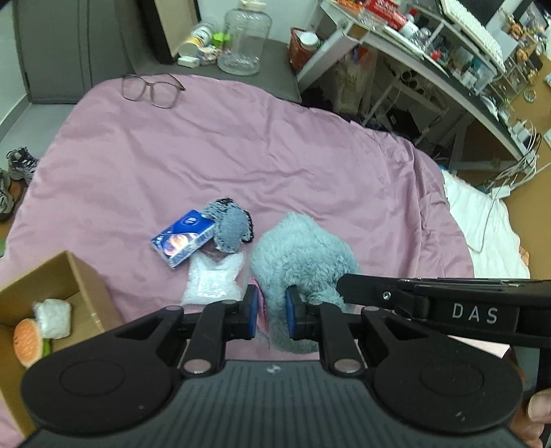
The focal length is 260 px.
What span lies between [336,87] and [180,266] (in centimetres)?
80.8

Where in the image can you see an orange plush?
[28, 341]

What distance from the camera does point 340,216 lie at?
15.83 inches

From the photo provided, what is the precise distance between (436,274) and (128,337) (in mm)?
504

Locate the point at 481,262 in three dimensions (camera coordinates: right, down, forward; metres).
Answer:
(0.569, 0.089, 0.522)

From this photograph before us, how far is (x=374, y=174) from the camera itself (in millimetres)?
476

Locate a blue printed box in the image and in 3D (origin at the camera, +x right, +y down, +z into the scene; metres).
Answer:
[184, 238], at (-0.101, 0.010, 0.283)

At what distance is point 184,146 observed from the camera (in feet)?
1.240

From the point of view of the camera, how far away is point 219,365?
0.061 m

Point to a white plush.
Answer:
(53,317)

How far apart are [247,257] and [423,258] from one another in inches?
13.18

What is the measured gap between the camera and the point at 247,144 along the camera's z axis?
16.49 inches

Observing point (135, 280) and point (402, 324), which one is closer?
point (402, 324)

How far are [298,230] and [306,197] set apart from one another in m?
0.251

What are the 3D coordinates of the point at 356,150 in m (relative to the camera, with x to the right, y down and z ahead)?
(0.172, -0.163, 0.490)

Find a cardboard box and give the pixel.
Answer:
(52, 293)

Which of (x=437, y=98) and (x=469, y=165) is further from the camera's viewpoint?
(x=469, y=165)

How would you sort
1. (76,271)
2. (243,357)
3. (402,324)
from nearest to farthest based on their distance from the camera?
(402,324), (76,271), (243,357)

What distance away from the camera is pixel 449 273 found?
433 millimetres

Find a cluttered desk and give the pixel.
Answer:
(448,69)

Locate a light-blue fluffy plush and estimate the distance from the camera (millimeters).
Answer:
[303, 262], 148 millimeters

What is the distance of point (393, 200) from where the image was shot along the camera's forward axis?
1.536ft

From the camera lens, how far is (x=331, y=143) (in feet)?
1.562
